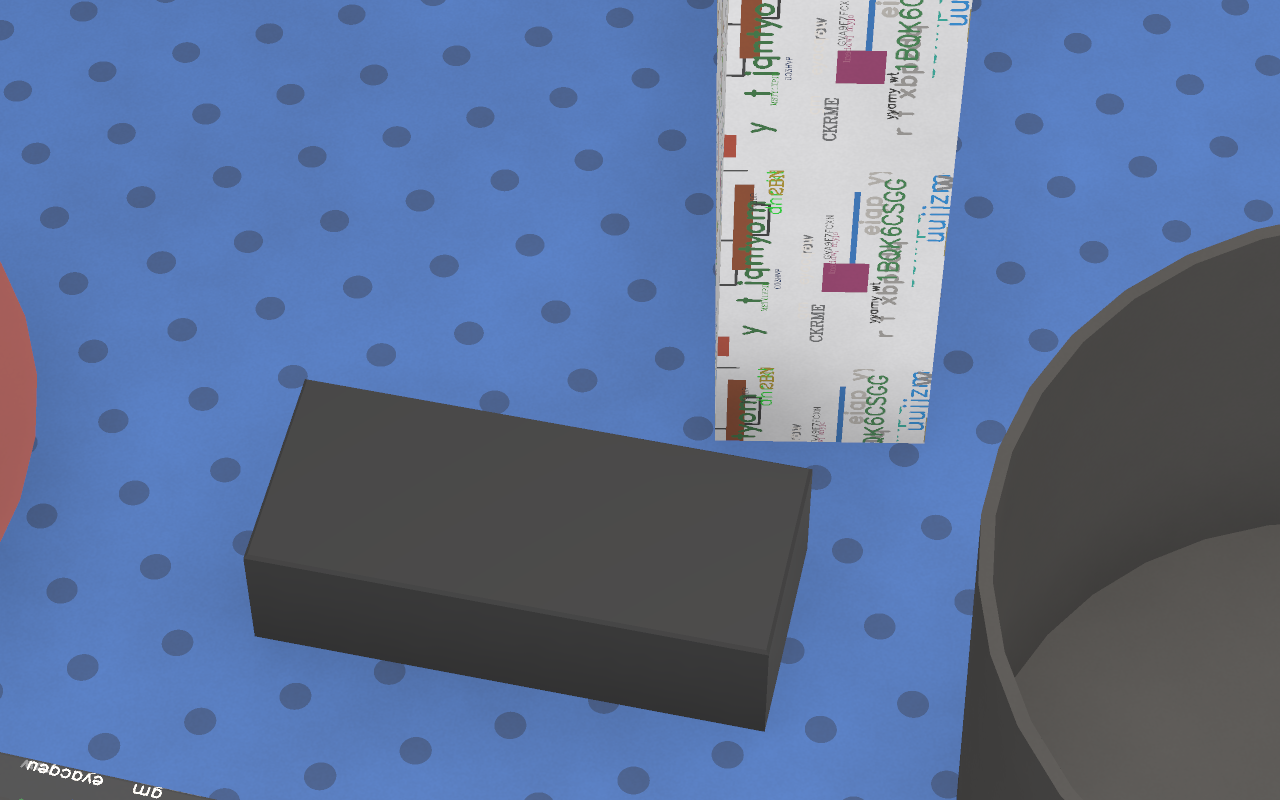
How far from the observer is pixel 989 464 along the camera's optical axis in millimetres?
912

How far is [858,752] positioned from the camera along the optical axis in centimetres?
86.2

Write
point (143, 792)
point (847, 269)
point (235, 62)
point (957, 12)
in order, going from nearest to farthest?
point (143, 792)
point (957, 12)
point (847, 269)
point (235, 62)

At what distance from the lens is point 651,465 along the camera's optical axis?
86.9 centimetres

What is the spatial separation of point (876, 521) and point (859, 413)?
0.03 m

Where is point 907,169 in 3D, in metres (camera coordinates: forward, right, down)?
(0.832, 0.060, -0.052)

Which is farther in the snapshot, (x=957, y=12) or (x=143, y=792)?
(x=957, y=12)

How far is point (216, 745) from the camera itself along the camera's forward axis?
0.86 m

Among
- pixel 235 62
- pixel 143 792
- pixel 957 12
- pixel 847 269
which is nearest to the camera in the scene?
pixel 143 792

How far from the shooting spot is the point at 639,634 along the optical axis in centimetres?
84.3

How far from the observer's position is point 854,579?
892 millimetres

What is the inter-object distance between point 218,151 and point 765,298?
179mm

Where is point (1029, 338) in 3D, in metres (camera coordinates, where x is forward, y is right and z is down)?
(0.936, 0.099, -0.016)

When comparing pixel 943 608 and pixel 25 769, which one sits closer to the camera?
pixel 25 769

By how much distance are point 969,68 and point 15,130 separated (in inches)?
10.05

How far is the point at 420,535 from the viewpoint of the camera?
857 mm

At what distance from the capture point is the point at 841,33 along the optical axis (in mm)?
796

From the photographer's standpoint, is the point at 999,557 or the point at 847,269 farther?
the point at 847,269

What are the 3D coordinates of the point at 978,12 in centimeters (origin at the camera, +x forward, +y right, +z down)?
(100.4, 9.2, -10.6)

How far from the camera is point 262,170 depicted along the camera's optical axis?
3.180ft

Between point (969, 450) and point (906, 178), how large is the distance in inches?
4.10

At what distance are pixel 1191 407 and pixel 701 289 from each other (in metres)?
0.15

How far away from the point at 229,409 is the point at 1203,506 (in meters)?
0.24
